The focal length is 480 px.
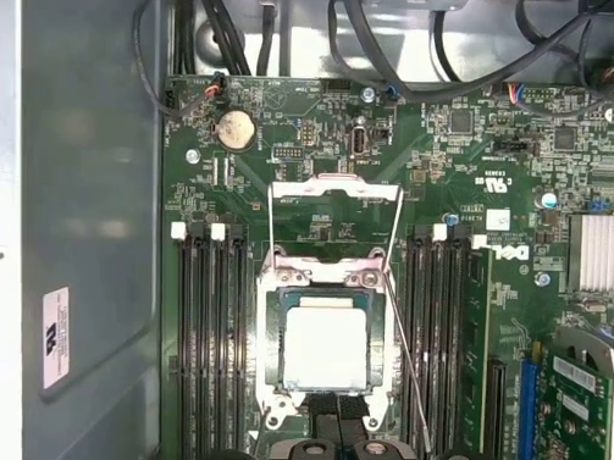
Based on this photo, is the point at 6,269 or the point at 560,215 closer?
the point at 6,269

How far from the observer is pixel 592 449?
0.213 metres

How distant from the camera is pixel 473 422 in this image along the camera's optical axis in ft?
0.845

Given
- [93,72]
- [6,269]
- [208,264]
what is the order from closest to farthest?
[6,269] → [93,72] → [208,264]

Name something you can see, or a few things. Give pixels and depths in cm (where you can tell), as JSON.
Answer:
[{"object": "hinged metal load plate", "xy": [335, 188], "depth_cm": 26.9}, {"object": "thin wire lever", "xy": [405, 347]}, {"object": "green motherboard", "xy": [324, 139], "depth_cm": 26.8}]

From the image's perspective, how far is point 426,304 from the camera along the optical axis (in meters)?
0.269

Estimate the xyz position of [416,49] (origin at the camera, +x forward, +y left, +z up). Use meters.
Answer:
(0.280, -0.064, 0.105)

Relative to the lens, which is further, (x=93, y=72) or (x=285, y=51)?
(x=285, y=51)

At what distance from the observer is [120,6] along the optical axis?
0.205 metres

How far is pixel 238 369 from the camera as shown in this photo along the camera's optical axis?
27.1 centimetres

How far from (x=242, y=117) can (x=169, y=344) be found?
133 mm

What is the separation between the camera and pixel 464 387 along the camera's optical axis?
264 millimetres

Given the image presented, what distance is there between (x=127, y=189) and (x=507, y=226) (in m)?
0.202

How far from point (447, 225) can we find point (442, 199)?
0.019m

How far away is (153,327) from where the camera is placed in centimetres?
26.2

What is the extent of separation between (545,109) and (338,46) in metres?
0.122

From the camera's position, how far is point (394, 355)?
272mm

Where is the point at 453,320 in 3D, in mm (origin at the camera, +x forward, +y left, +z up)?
(270, -82, -51)
